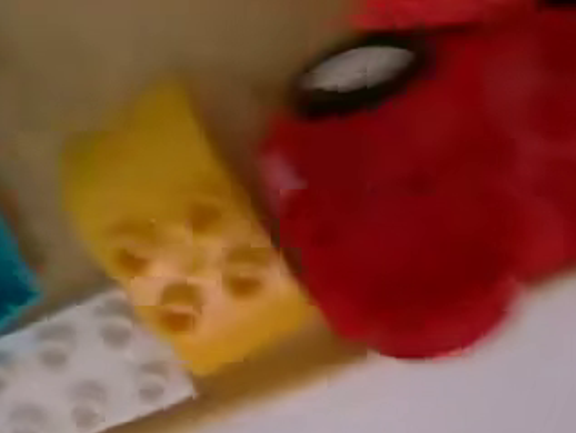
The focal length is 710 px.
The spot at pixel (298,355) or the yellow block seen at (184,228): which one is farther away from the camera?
The spot at pixel (298,355).

